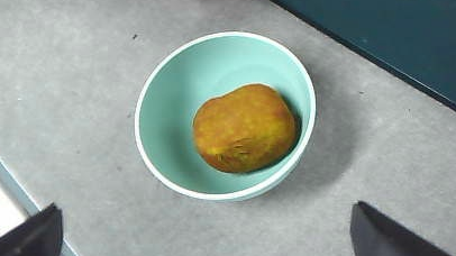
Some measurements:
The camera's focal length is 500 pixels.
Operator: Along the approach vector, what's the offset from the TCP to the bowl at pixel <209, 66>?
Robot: About 10.1 inches along the axis.
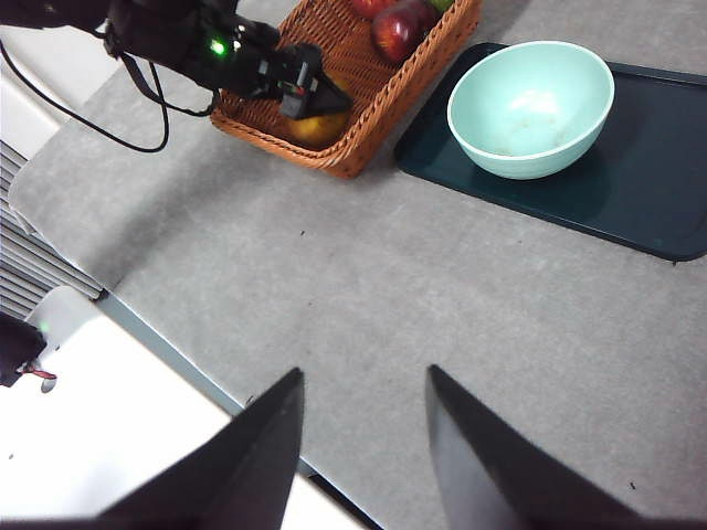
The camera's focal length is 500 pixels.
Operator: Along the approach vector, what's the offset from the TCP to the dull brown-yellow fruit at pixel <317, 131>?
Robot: About 15.5 inches along the axis.
